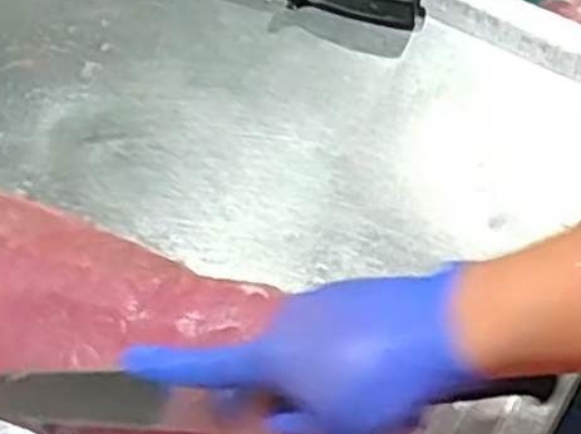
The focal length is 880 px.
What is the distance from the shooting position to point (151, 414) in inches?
19.40

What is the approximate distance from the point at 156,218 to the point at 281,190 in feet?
0.316

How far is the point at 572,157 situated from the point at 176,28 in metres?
0.361

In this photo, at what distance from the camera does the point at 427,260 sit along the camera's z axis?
2.074 feet

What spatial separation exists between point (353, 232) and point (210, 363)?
0.223 meters

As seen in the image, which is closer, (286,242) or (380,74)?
(286,242)

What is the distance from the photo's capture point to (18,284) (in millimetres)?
552

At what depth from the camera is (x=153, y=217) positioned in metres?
0.667

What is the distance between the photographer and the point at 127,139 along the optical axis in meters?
0.713

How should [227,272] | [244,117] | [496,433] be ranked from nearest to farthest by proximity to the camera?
1. [496,433]
2. [227,272]
3. [244,117]

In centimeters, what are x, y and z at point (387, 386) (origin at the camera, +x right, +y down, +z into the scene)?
(4.3, 7.6, 39.4)

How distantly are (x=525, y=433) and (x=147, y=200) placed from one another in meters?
0.325

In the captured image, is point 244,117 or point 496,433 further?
point 244,117

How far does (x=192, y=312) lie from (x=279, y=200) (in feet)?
0.567

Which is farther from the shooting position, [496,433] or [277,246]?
[277,246]

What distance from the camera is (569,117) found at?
70.8cm

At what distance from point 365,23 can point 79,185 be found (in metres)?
0.284

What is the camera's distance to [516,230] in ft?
2.127

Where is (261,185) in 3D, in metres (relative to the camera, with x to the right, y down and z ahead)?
(-0.022, -0.025, 0.678)

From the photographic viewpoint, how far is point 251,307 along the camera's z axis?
51.6cm

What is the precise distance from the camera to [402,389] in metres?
0.393

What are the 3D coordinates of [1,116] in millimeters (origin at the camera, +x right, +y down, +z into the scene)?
(-233, -82, 727)

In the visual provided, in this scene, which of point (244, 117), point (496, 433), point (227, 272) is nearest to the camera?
point (496, 433)
